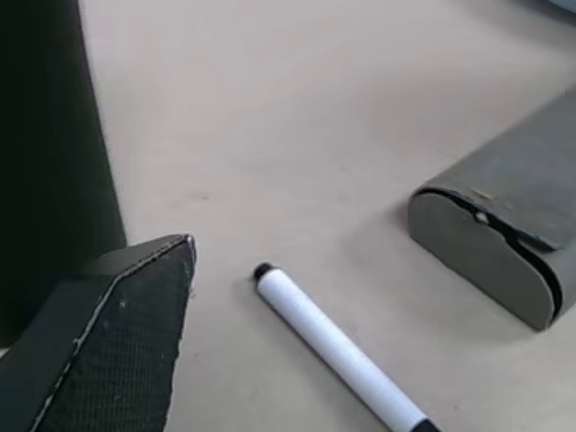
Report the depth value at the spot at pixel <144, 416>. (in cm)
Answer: Approx. 8.2 centimeters
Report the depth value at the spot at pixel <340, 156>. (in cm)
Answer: Approx. 24.8 centimeters
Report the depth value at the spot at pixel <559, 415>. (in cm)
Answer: Approx. 16.6 centimeters
